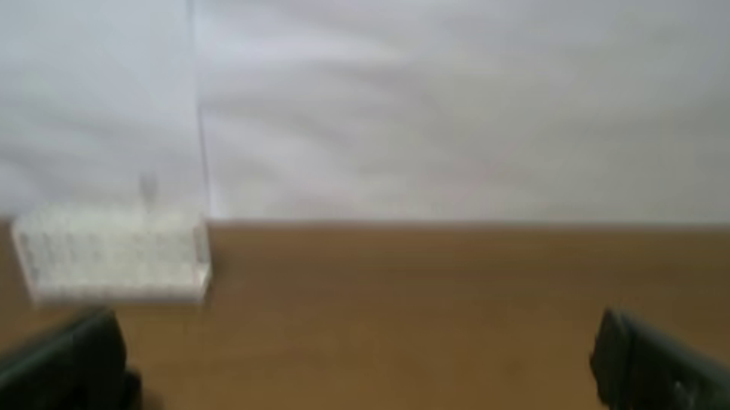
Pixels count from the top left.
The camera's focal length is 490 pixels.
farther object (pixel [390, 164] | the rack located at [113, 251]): pixel [390, 164]
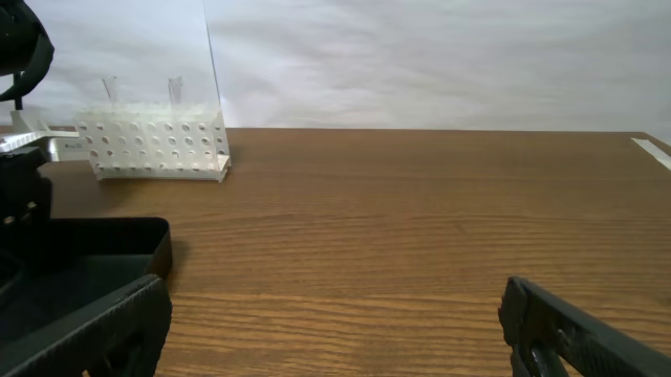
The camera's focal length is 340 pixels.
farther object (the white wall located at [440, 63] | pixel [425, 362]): the white wall located at [440, 63]
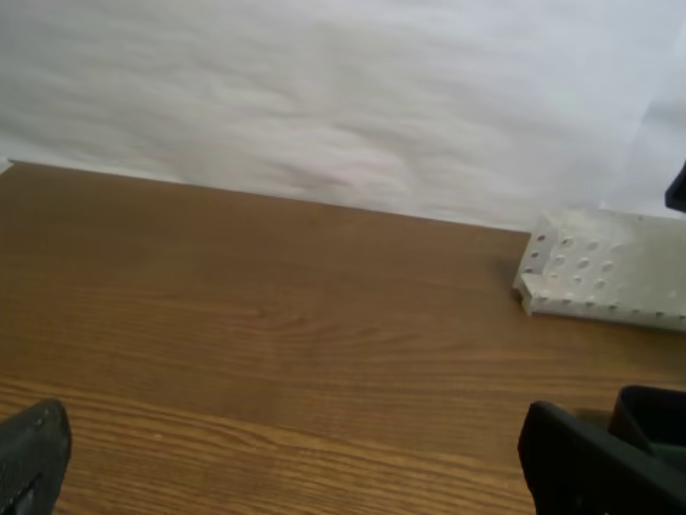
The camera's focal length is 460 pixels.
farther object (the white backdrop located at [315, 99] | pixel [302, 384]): the white backdrop located at [315, 99]
